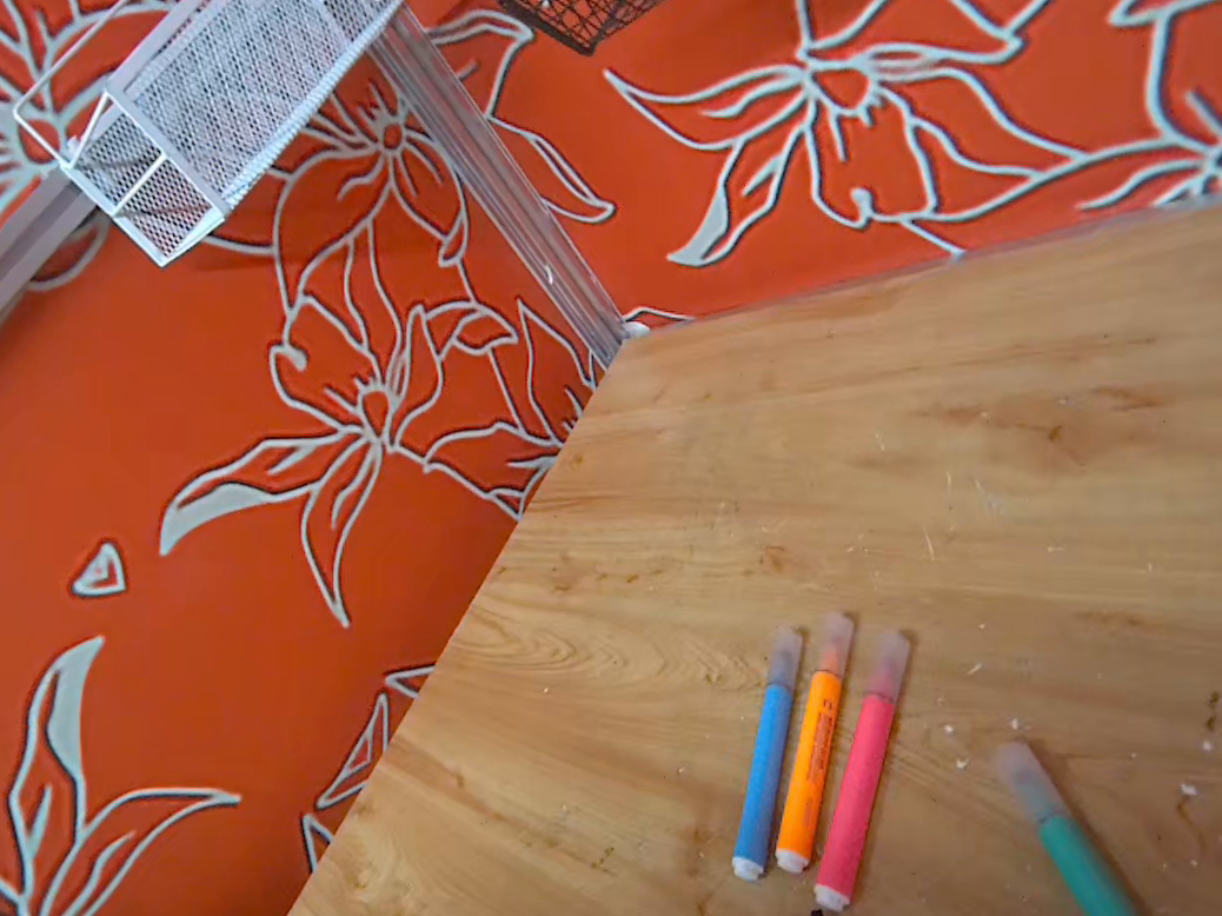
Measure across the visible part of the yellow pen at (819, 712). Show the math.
Physical size ≈ 13.6 cm
Opposite edges: (791, 872), (837, 613)
Size in the image = √((837 − 791)² + (872 − 613)²) = 263 px
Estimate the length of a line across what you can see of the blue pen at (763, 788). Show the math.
Physical size ≈ 13.8 cm
Opposite edges: (747, 878), (794, 627)
Size in the image = √((794 − 747)² + (878 − 627)²) = 255 px
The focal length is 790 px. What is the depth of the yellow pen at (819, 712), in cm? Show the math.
Depth = focal length × physical size / size in the image = 790 × 13.6 / 263 = 40.9 cm
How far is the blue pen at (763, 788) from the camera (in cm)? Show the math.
Depth = focal length × physical size / size in the image = 790 × 13.8 / 255 = 42.8 cm
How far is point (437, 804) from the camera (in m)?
0.587
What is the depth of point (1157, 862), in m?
0.294
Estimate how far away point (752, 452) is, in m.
0.581
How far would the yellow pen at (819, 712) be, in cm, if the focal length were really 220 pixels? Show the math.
Depth = focal length × physical size / size in the image = 220 × 13.6 / 263 = 11.4 cm
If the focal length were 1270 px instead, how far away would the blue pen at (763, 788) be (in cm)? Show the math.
Depth = focal length × physical size / size in the image = 1270 × 13.8 / 255 = 68.7 cm
